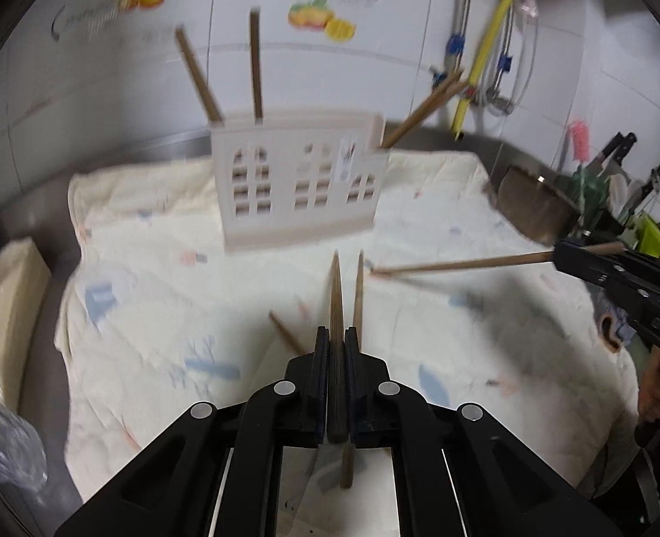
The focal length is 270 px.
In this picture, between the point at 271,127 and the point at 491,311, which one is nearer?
the point at 271,127

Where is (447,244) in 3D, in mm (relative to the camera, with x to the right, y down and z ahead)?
(159, -32, 339)

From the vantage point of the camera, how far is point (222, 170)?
22.1 cm

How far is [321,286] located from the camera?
0.26m

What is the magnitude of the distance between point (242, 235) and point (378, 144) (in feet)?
0.62

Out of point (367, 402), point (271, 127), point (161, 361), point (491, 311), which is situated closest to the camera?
point (367, 402)

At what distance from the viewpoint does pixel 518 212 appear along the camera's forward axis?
383mm

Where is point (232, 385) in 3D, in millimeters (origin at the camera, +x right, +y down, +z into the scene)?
(-73, 88, 180)

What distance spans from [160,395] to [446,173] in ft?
1.80

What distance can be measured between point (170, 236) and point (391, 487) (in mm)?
334

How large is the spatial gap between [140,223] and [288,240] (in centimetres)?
19.6

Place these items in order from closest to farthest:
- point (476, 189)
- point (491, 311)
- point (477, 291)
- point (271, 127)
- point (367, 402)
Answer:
point (367, 402)
point (271, 127)
point (491, 311)
point (477, 291)
point (476, 189)

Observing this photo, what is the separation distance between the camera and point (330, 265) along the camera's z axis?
288 mm

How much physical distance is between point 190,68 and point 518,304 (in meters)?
0.40

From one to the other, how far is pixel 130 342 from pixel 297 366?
0.19m

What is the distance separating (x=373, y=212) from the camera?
1.086 feet

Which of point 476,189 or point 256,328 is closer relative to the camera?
point 256,328

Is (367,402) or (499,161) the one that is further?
(499,161)

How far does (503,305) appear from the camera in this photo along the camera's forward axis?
26.3cm

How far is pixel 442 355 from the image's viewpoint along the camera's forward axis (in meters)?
0.21

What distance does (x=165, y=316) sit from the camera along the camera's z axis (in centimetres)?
21.3

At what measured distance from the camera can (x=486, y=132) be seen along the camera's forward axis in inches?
19.67

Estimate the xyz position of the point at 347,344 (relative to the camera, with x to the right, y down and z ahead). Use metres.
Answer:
(0.007, 0.031, 0.108)
